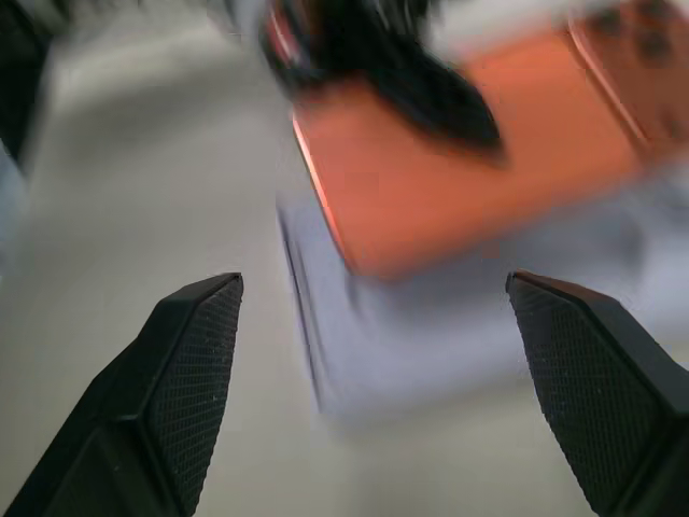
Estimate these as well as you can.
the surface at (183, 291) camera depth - 8.7 cm
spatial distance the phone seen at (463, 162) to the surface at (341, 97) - 5.4 cm
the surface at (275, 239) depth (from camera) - 19.9 cm
